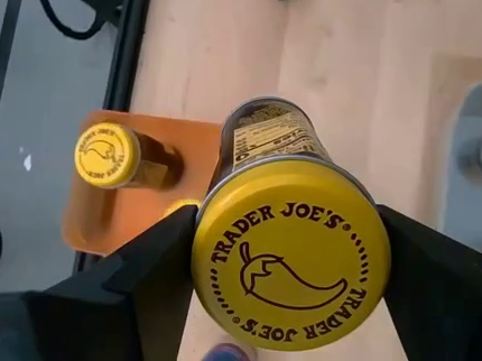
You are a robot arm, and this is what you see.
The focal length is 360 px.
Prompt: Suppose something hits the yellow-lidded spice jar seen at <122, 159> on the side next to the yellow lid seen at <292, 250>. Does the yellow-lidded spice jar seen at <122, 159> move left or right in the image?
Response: Left

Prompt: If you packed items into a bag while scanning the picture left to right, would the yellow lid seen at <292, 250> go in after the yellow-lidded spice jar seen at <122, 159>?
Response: Yes

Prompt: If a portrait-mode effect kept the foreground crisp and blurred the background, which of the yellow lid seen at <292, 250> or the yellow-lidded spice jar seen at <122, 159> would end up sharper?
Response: The yellow lid

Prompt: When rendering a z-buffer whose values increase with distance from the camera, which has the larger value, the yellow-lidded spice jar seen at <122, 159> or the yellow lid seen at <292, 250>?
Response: The yellow-lidded spice jar

